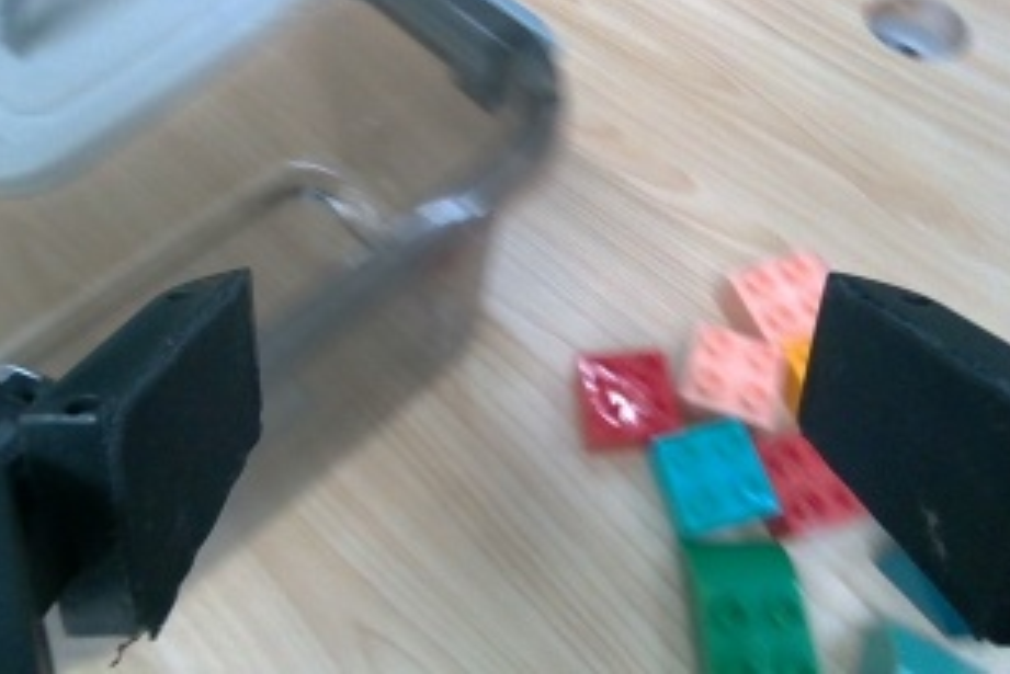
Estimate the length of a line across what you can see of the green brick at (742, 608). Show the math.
Actual size ~ 3.3 cm
Edges: (692, 614), (800, 602)
Apparent size = sqrt((800 - 692)**2 + (614 - 602)**2) = 109 px
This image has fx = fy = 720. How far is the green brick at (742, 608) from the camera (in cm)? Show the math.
Distance from the camera = focal length * actual size / apparent size = 720 * 3.3 / 109 = 21.8 cm
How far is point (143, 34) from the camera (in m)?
0.37
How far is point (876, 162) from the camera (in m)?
0.32
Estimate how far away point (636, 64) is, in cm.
35.9
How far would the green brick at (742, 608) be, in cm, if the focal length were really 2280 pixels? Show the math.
Distance from the camera = focal length * actual size / apparent size = 2280 * 3.3 / 109 = 69.0 cm
